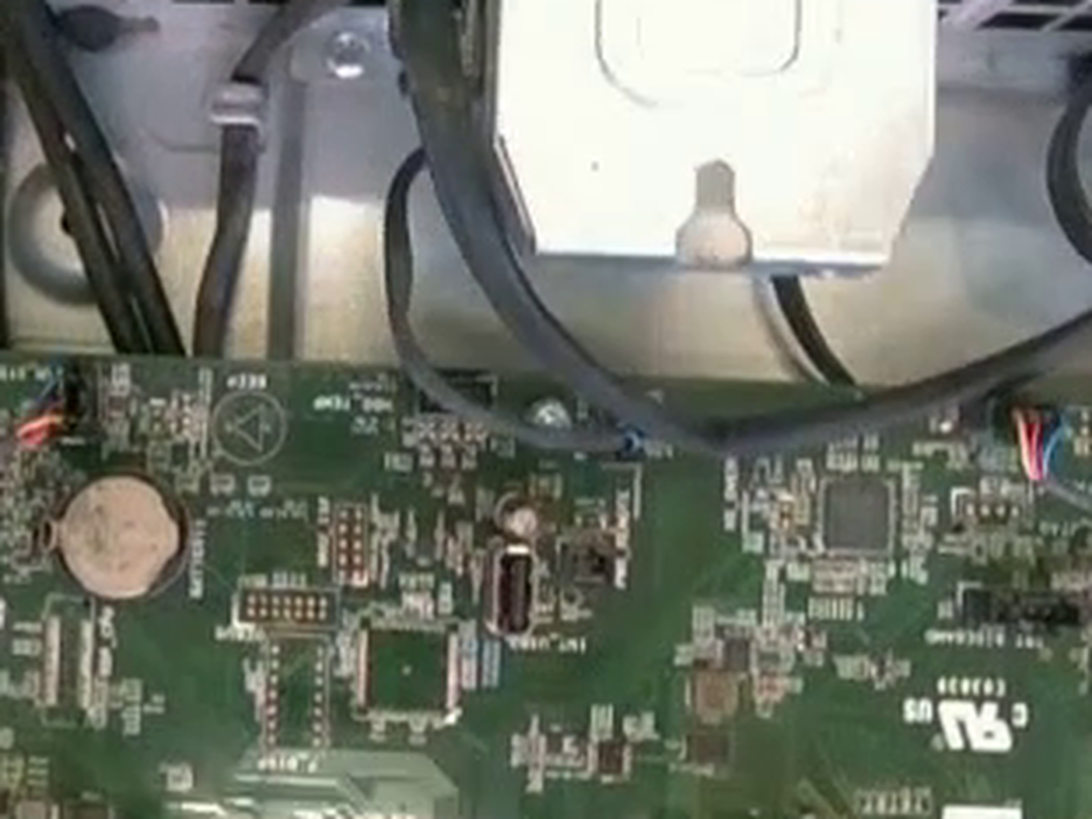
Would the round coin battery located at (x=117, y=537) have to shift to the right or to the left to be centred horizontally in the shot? Right
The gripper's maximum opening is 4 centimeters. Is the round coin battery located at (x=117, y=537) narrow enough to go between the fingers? Yes
